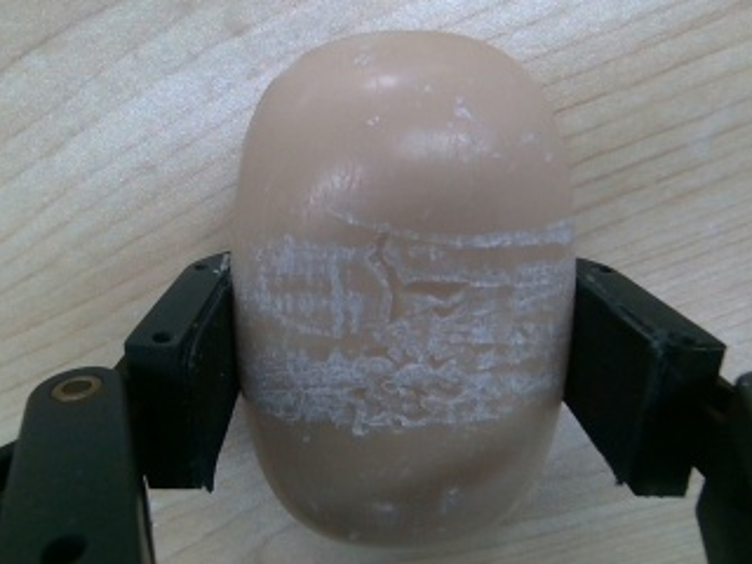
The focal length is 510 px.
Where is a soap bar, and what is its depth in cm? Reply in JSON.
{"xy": [403, 257], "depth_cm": 6.6}
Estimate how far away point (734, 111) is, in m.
0.09
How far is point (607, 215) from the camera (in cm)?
9.8
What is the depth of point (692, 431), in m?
0.07
